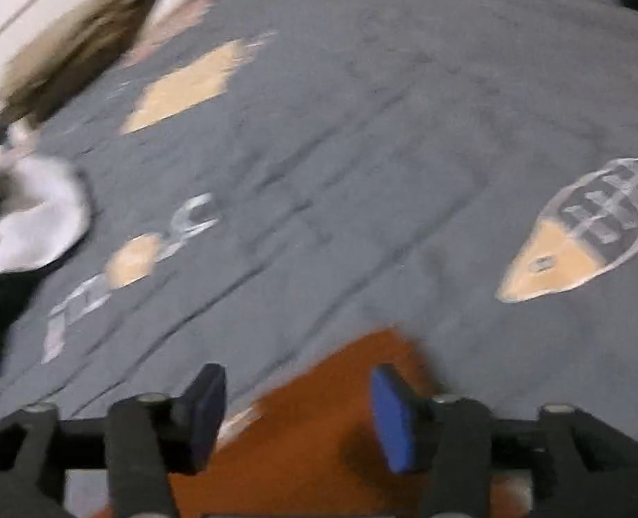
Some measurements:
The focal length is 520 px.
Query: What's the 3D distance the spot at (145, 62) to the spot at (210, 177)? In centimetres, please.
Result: approx. 67.1 cm
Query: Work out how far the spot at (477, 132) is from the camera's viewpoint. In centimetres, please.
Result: approx. 31.6 cm
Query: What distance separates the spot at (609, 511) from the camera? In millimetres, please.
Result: approx. 52 mm
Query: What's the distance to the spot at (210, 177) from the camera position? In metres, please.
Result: approx. 0.475 m
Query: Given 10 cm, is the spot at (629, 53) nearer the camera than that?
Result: no
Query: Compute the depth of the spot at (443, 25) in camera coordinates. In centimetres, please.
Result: approx. 43.2 cm
